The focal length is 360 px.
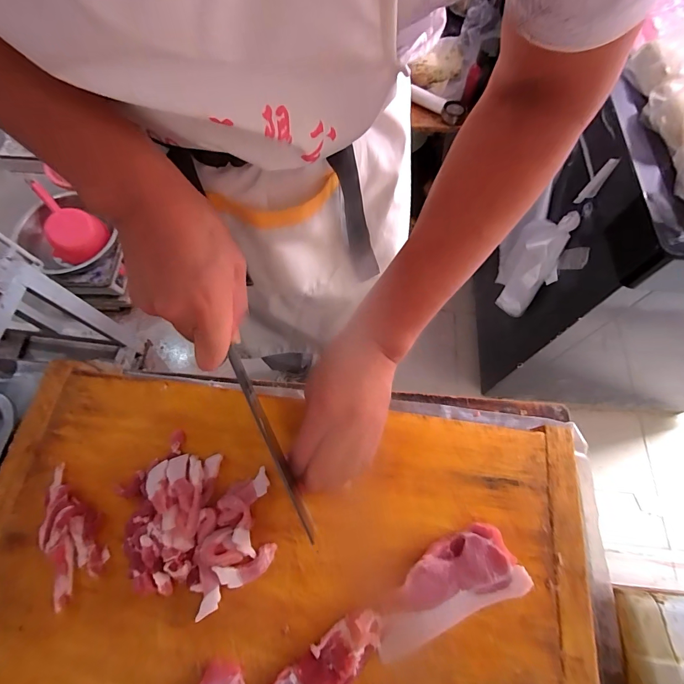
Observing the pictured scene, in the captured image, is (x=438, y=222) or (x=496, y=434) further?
(x=496, y=434)

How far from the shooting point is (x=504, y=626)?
32.0cm

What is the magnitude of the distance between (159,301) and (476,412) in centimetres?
35.2

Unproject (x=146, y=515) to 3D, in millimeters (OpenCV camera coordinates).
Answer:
(-184, 162, 340)

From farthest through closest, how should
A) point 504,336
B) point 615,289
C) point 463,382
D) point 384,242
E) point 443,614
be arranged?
point 463,382, point 504,336, point 615,289, point 384,242, point 443,614

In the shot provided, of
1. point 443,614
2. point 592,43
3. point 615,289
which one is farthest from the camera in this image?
point 615,289

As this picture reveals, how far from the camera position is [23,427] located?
388 mm

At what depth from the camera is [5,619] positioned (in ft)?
1.078

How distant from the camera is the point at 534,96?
0.852 feet

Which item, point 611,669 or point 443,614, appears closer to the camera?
point 443,614

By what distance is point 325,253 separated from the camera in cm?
46.0

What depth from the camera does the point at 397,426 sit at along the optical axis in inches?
15.18

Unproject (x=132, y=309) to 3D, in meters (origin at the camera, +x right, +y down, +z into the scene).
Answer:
(-0.851, -0.133, 1.472)

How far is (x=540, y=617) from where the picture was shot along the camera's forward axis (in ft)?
1.058

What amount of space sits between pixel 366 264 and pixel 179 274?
313 millimetres

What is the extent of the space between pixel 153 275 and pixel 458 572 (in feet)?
1.123

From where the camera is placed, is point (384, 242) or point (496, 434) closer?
point (496, 434)

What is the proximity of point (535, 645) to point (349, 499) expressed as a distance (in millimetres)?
197

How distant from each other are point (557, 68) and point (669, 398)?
155.4 cm

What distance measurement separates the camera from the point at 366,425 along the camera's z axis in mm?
316

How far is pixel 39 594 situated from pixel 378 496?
1.078 ft

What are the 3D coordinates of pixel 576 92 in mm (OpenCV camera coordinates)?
(158, -168, 244)

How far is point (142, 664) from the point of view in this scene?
12.43 inches
